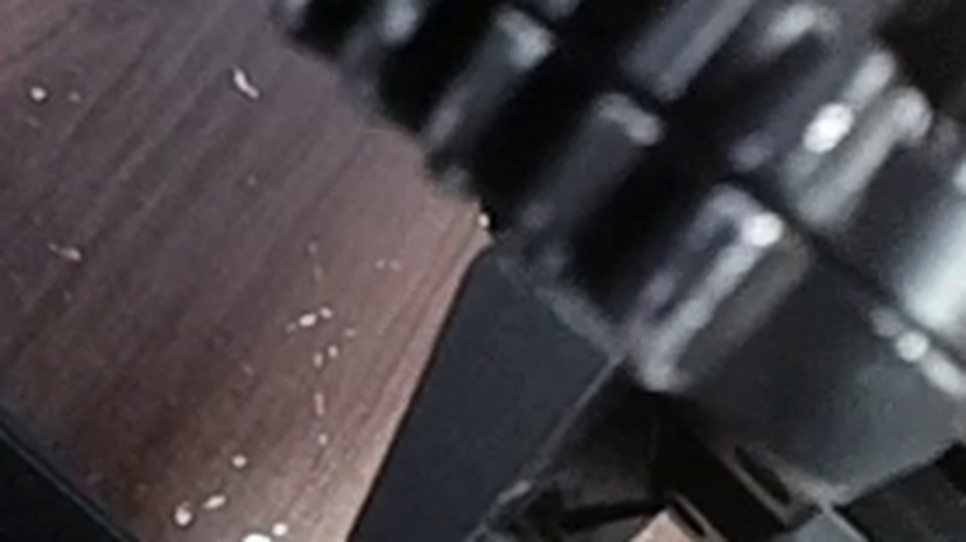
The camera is 20.4 centimetres above the work surface.
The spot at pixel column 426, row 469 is 10.6 centimetres above the work surface.
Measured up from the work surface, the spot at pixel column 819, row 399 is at 17.9 centimetres.
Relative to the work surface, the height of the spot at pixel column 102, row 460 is 0.0 centimetres.
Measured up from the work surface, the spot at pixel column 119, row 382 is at 0.0 centimetres.
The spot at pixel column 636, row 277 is 17.8 centimetres above the work surface.
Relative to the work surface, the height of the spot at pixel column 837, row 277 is 18.2 centimetres.
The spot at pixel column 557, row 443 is 12.0 centimetres above the work surface.
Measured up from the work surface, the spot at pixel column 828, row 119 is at 18.5 centimetres.
